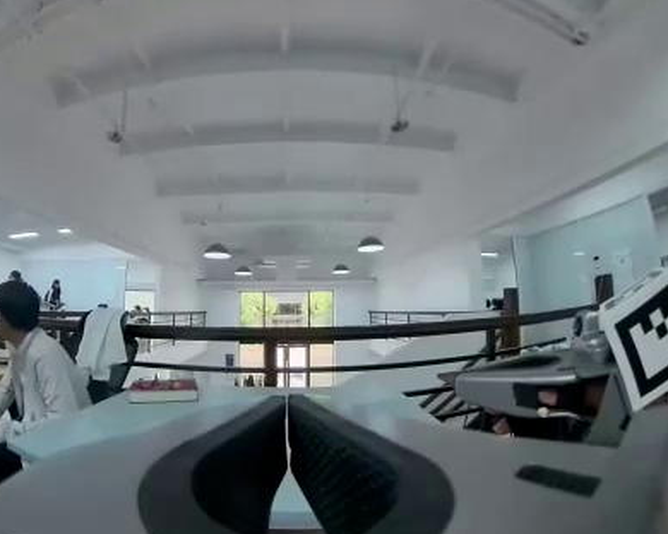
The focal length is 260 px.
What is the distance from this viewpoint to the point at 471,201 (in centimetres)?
441.4

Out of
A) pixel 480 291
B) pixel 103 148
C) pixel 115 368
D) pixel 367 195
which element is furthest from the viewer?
pixel 367 195

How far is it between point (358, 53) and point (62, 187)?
4.204 m

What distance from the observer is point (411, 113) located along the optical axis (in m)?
3.701

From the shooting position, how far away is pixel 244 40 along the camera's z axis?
2.107 m

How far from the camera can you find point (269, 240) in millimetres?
6731

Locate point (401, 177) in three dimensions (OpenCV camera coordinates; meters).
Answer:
(1.527, -1.982, 5.617)

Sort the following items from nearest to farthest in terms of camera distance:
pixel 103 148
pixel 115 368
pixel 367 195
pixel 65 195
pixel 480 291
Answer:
pixel 115 368
pixel 65 195
pixel 103 148
pixel 480 291
pixel 367 195

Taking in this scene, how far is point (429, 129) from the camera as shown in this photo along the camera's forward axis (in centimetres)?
409.6

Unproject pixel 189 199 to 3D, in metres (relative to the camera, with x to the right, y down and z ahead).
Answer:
(-3.268, -1.600, 5.225)

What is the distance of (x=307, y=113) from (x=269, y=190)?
206.6 centimetres

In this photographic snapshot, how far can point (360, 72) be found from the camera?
2604mm

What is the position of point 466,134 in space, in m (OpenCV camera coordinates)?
(2.414, -2.332, 4.211)

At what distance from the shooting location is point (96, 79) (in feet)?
6.120

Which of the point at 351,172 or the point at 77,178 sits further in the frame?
the point at 351,172

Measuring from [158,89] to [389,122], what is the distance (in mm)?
3425

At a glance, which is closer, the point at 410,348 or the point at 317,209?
the point at 410,348

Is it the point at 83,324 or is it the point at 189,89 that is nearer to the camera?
the point at 83,324

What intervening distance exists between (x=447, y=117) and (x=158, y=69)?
4109 mm

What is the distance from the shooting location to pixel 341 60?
252.2cm

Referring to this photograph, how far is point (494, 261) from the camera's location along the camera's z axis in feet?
18.442

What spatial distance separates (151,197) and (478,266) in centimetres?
687.7

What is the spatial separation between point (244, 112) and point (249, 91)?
1.439ft
